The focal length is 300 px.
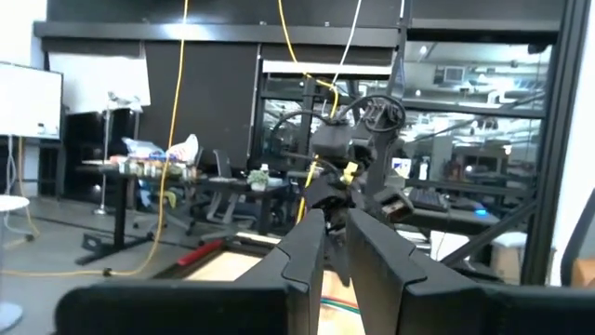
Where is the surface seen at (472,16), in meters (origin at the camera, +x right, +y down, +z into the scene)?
(1.791, -1.601, 3.093)

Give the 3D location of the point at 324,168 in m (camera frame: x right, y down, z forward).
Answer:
(0.037, -0.002, 0.453)

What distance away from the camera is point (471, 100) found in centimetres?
364.2

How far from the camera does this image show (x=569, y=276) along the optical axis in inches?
50.57

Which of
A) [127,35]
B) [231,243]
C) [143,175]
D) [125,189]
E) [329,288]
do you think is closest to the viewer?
[329,288]

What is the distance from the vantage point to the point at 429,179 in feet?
12.366

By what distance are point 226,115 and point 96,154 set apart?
6.476 feet

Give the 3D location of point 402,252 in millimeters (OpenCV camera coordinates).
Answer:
(24, 19, 69)

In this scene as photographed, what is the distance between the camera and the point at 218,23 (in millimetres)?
3521

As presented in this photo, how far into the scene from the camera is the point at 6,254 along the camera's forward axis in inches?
97.50

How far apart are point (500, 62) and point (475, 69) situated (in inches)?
10.97

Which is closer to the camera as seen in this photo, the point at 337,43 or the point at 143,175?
the point at 143,175

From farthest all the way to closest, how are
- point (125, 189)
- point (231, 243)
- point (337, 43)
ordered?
point (337, 43) > point (125, 189) > point (231, 243)

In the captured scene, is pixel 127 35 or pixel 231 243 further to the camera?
pixel 127 35

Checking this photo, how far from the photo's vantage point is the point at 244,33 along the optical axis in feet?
11.474

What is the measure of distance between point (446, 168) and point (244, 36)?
2.927 m

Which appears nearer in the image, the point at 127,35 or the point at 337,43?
the point at 337,43

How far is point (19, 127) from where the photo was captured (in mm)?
3598

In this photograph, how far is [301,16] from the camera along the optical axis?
3394 mm

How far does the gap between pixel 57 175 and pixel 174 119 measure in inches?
83.48

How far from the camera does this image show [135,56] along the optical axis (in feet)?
12.424

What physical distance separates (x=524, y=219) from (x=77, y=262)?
9.925 ft

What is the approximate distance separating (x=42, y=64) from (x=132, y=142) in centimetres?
254.5
